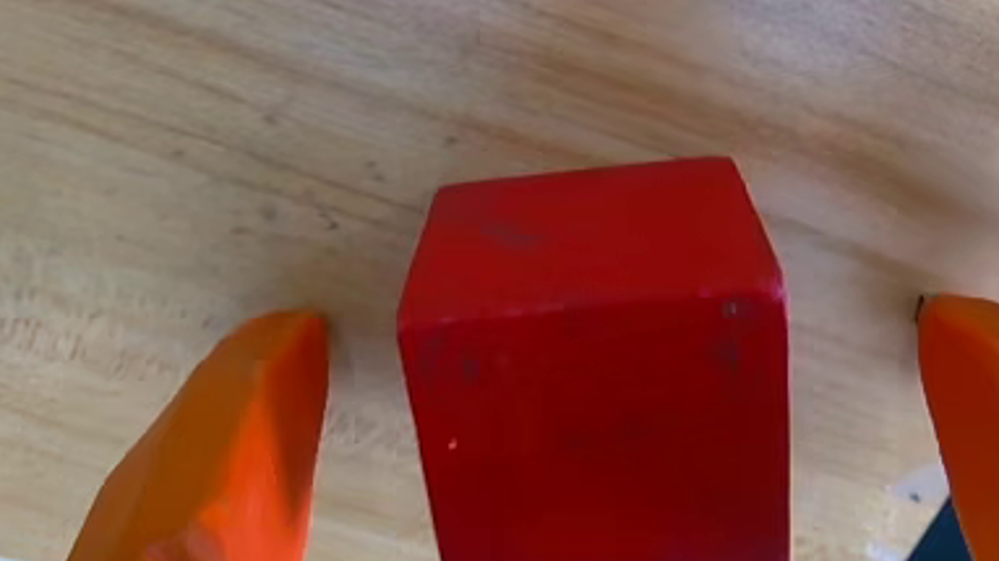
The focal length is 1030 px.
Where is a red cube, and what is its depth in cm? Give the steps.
Position in the image: (598, 369)
Edge pixels: (407, 396), (789, 369)
Size in the image = √((789 - 407)² + (396 - 369)²) = 383 px
Physical size ≈ 3.9 cm
Depth = focal length · physical size / size in the image = 1030 · 3.9 / 383 = 10.5 cm
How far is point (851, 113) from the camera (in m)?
0.135
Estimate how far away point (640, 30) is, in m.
0.130
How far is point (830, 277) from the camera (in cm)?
14.6
